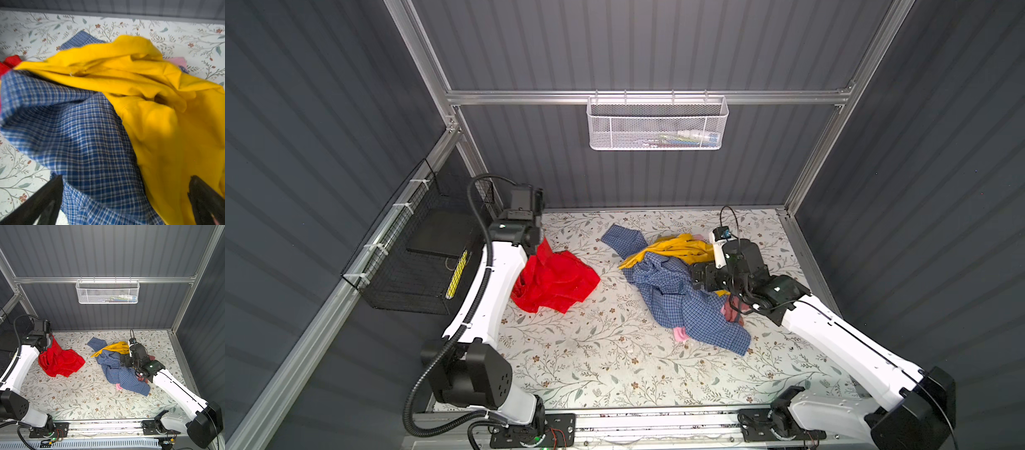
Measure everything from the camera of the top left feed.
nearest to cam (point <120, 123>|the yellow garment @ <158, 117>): the yellow garment @ <158, 117>
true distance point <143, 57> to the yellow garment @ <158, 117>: 7.9 cm
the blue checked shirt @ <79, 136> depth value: 13.5 cm
